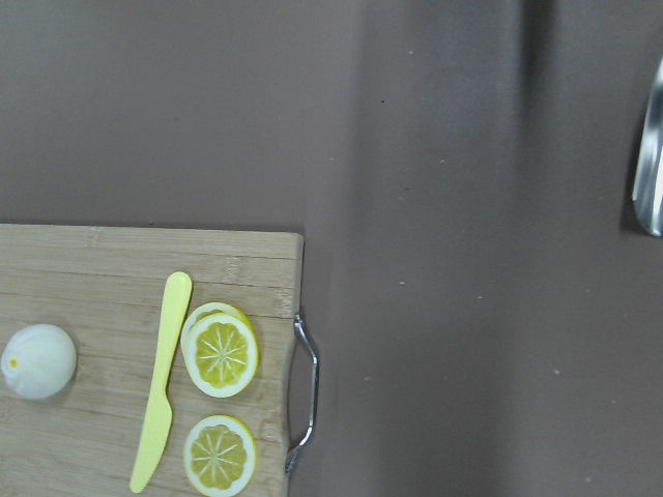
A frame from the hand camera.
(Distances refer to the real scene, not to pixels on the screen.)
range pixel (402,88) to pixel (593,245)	179 mm
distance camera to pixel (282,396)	354 mm
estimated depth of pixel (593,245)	322 mm
